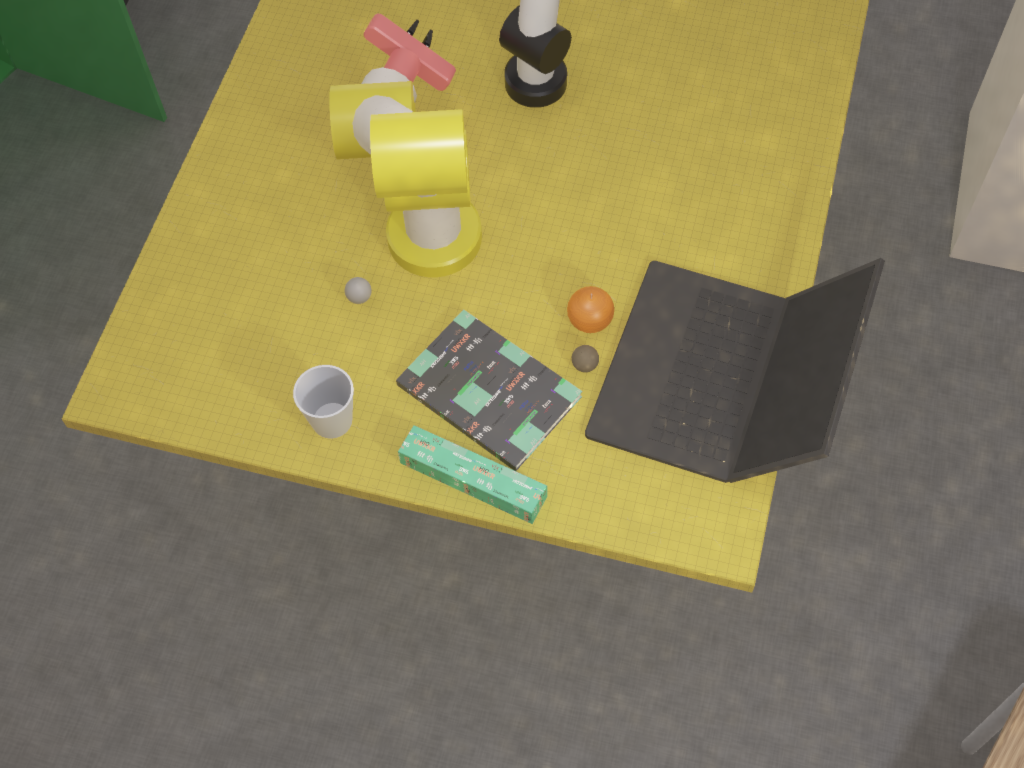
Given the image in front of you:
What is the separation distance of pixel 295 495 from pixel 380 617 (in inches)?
12.21

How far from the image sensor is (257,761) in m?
2.478

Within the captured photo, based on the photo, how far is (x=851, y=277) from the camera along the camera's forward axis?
1910mm

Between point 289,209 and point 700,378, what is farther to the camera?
point 289,209

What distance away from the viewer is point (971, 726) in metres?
2.478

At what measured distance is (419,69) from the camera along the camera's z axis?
83.93 inches

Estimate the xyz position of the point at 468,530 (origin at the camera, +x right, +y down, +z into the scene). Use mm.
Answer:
(-84, 284, 2683)

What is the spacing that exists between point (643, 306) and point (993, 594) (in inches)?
40.98

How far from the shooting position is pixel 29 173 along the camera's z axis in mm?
3126

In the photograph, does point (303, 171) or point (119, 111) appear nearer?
point (303, 171)

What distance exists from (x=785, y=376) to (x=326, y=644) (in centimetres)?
110.3

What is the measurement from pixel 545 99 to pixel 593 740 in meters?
1.132

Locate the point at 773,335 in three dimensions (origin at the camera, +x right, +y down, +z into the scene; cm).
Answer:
(37.9, -7.0, 200.3)

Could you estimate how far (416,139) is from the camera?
1.757 m

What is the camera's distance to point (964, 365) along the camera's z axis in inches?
111.52

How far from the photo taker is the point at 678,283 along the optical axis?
205.0cm

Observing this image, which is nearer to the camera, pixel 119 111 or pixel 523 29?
pixel 523 29

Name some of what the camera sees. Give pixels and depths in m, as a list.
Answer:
- cup (325, 400): 1.968 m
- book (489, 389): 1.966 m
